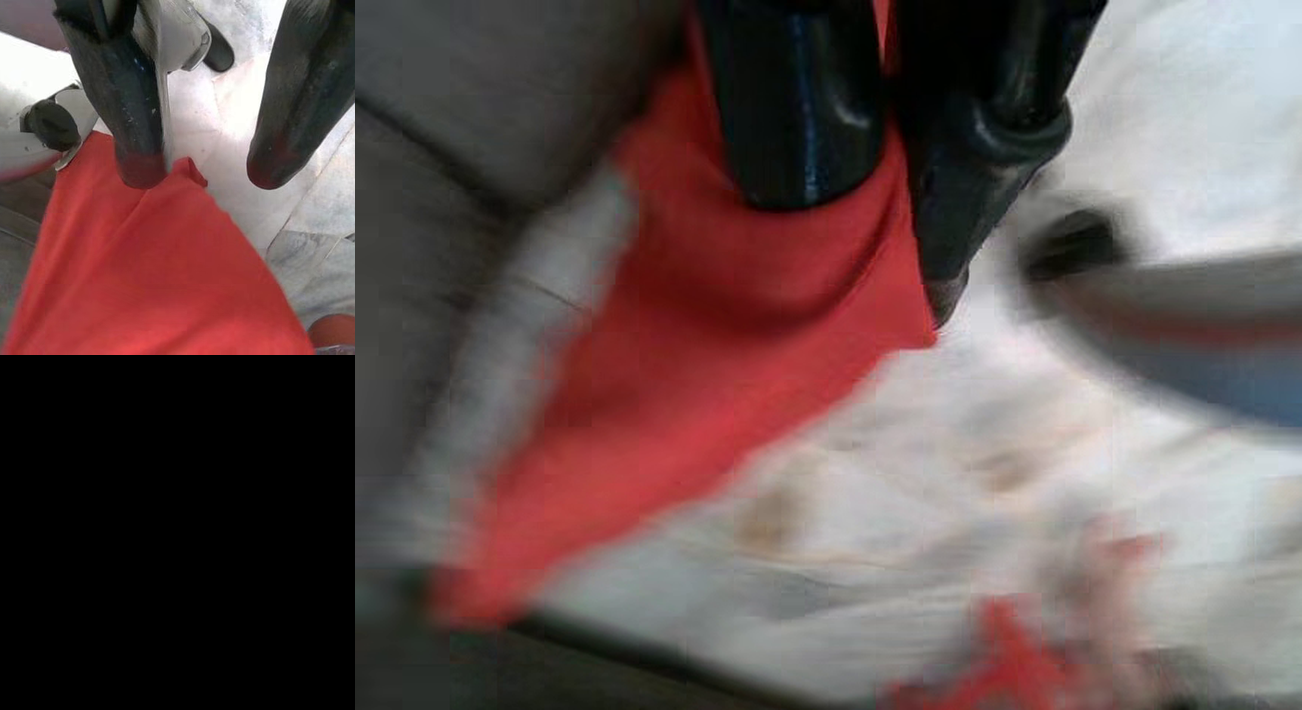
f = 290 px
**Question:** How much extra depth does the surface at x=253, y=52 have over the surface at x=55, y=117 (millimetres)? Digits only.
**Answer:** 284

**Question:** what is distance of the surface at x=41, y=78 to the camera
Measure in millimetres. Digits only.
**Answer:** 772

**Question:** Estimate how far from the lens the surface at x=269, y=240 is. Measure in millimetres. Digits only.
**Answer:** 778

